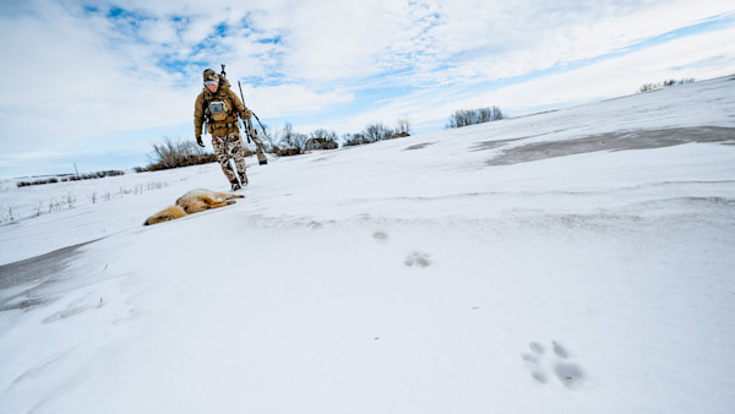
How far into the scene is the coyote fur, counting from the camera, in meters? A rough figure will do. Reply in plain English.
From where the picture was taken, the coyote fur is about 3.5m away.
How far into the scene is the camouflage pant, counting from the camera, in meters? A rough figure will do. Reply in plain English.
From where the picture was taken, the camouflage pant is about 4.6m away.
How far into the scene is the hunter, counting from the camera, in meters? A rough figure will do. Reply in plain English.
From where the picture was taken, the hunter is about 4.4m away.
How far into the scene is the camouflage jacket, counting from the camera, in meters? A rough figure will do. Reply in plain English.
From where the picture was taken, the camouflage jacket is about 4.4m away.
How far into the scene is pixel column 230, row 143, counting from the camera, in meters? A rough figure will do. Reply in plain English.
From where the picture was taken, pixel column 230, row 143 is about 4.6m away.
